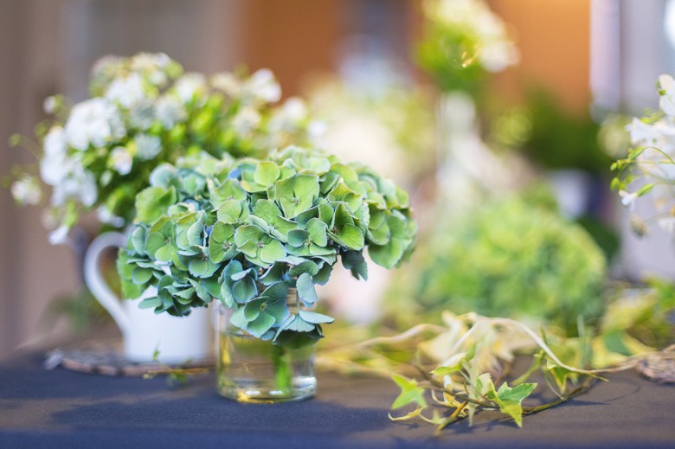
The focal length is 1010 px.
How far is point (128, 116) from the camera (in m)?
0.754
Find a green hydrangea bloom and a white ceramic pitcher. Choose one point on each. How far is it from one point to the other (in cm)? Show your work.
Green hydrangea bloom: at (261, 235), depth ~ 62.2 cm
White ceramic pitcher: at (144, 320), depth ~ 78.0 cm
Gap across the image ~ 12.2 cm
Depth gap = 78.0 - 62.2 = 15.8 cm
Distance = sqrt(gap across the image**2 + depth gap**2) = sqrt(12.2**2 + 15.8**2) = 20.0 cm
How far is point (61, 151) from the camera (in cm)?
74.7
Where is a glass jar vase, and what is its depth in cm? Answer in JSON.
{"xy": [261, 364], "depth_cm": 66.0}
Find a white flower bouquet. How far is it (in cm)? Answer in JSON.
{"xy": [149, 134], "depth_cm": 76.0}
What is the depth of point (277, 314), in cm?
63.1
